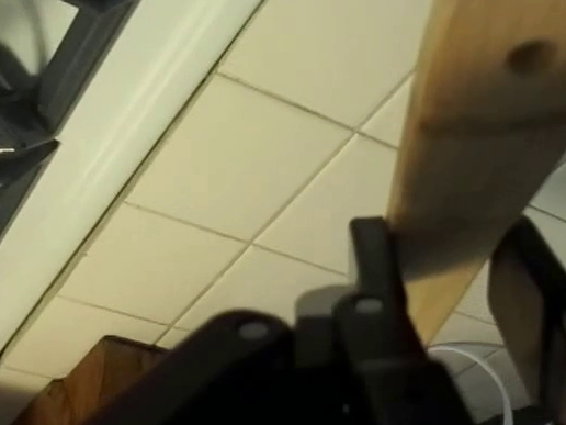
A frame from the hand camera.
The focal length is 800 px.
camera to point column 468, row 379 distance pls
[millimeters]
627mm.
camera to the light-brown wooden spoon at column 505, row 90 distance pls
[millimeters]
113mm.
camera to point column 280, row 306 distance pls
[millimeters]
548mm.
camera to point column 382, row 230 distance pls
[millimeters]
157mm.
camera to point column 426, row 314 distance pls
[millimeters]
181mm.
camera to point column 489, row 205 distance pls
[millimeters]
140mm.
